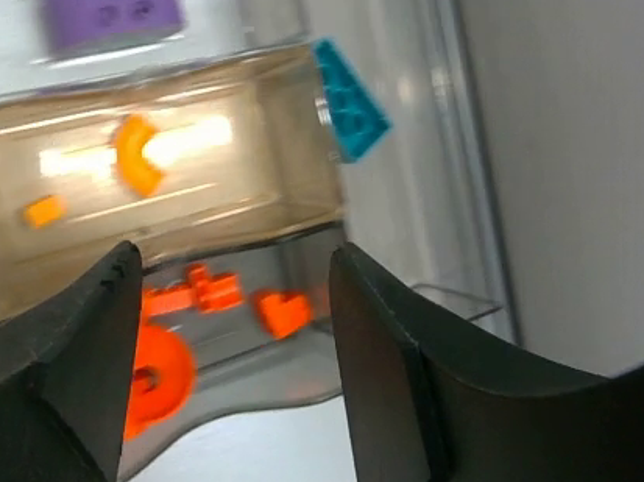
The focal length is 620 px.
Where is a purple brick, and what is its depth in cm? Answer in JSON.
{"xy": [108, 5], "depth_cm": 27.0}
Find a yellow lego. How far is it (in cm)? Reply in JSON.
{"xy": [46, 211], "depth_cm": 28.2}
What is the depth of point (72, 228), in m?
0.30
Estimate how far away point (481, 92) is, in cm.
43.8
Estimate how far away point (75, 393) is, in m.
0.08
